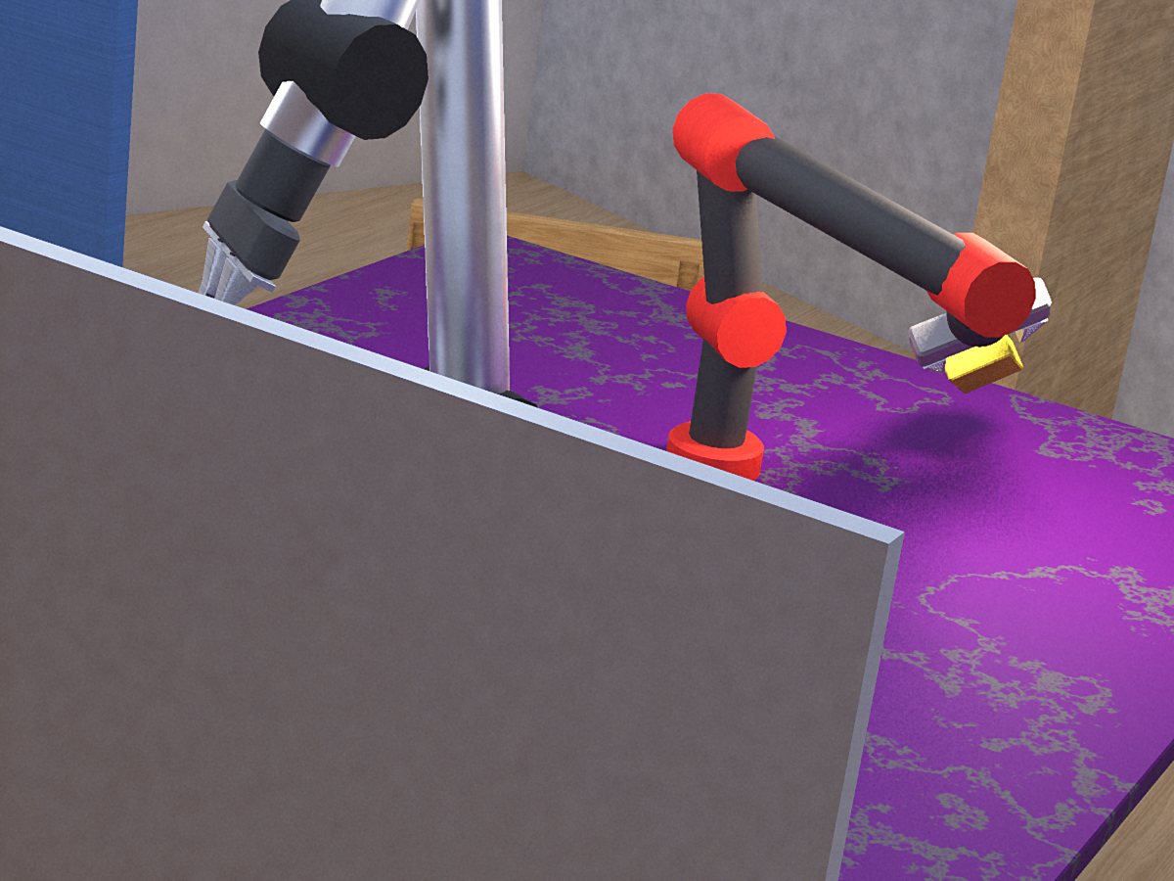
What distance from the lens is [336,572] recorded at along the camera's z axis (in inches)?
55.94

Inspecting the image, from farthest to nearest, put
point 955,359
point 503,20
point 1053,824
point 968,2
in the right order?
point 503,20
point 968,2
point 955,359
point 1053,824

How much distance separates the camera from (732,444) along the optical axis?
246.8 centimetres

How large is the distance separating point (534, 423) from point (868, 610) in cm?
20.9

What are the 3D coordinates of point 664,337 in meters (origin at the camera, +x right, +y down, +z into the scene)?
(0.090, -0.120, 2.858)

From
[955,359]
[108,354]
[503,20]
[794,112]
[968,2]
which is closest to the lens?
[108,354]

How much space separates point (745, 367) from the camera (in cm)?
243.7

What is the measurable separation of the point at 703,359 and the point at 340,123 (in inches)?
26.46

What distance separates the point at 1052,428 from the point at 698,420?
48.9 cm

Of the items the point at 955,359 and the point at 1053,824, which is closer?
the point at 1053,824

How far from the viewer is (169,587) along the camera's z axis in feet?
4.892

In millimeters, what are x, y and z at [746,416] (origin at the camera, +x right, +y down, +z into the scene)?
(160, -24, 2469)

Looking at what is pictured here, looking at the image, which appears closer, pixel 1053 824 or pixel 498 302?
pixel 1053 824

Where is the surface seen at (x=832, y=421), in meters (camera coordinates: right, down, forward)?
(0.266, -0.021, 2.674)

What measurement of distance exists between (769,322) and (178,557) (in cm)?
104.0

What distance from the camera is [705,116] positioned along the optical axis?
2.336m

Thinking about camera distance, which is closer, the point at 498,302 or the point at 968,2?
the point at 498,302

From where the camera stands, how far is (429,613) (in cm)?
139.4

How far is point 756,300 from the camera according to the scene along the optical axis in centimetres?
239.6

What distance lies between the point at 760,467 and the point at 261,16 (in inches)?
149.12

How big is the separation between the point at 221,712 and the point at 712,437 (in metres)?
1.039

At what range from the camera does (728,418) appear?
245.4cm

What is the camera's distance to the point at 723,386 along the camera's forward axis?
2.441m
